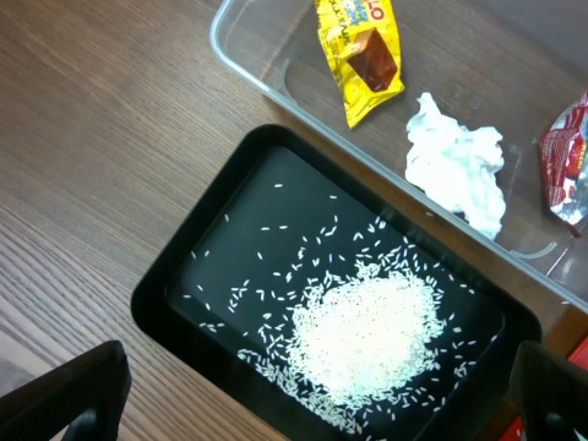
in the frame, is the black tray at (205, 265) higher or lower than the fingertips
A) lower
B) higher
B) higher
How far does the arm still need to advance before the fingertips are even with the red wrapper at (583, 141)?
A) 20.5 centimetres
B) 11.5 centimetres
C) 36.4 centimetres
A) 20.5 centimetres
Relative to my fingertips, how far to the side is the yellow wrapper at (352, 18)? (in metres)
Right by 0.019 metres
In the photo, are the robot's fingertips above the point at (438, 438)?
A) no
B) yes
B) yes
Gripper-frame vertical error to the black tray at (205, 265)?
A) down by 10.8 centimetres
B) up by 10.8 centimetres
A) down by 10.8 centimetres
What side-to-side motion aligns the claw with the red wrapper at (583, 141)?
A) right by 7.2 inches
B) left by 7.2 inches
A) right by 7.2 inches
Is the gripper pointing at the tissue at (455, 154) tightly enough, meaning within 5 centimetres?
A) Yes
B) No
B) No
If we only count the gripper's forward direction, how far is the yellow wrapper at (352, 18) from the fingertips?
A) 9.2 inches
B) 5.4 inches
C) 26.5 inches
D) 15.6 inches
A) 9.2 inches
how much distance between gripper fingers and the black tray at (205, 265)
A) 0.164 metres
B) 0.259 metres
B) 0.259 metres
